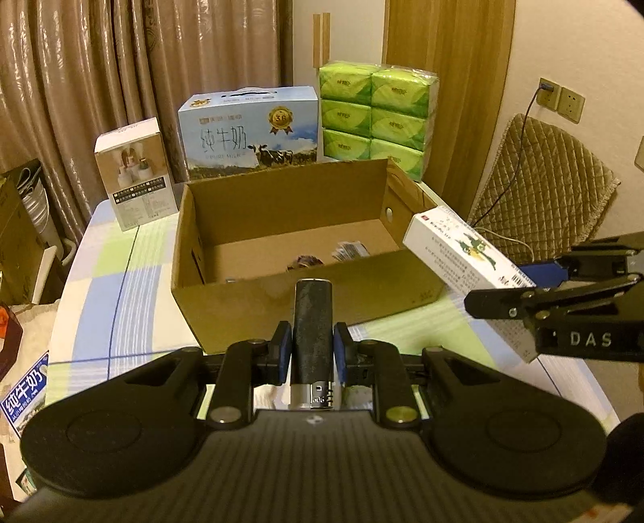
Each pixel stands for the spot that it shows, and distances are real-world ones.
need distance pixel (240, 44) to pixel (154, 200)
A rough figure will do. Answer: roughly 106 cm
Need the closer of pixel (466, 265) and pixel (154, 200) to the camera. Answer: pixel (466, 265)
Is pixel (143, 55) or pixel (190, 168) the nearer one? Answer: pixel (190, 168)
What is the distance between the camera and pixel (240, 44)? A rough figure will do. Answer: roughly 111 cm
What is the distance between pixel (392, 216) and pixel (286, 16), measured point to point? A rough figure will do. Answer: roughly 123 cm
